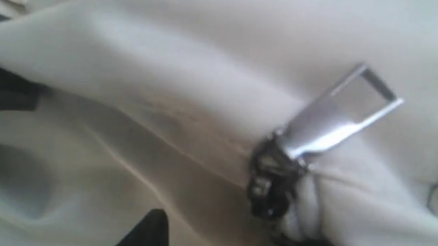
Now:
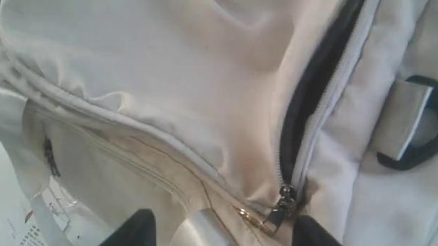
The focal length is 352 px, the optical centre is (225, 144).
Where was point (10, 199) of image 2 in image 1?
out of view
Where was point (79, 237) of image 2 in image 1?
out of view
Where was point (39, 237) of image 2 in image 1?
out of view
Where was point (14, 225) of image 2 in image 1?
out of view
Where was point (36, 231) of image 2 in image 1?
out of view
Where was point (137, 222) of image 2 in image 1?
on the gripper
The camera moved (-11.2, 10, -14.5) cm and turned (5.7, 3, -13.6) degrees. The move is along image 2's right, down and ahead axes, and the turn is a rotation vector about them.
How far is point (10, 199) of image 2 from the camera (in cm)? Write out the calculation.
In image 1: out of view, so can't triangulate
Depth: about 44.7 cm
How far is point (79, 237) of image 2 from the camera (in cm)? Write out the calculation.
In image 1: out of view, so can't triangulate
Depth: about 40.4 cm
